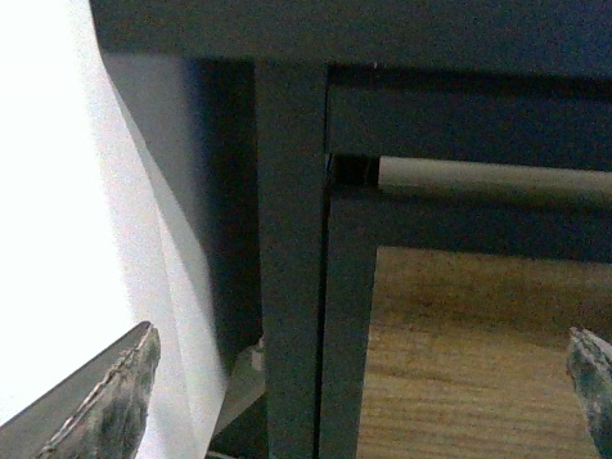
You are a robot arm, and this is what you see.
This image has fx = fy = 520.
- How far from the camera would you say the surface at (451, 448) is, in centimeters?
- about 38.5 centimeters
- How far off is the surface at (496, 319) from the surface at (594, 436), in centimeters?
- about 22.4 centimeters
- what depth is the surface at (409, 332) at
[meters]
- about 0.325 meters
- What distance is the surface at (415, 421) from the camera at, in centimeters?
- about 37.4 centimeters
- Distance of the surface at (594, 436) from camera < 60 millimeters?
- nope
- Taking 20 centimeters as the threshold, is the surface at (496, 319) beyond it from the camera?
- yep
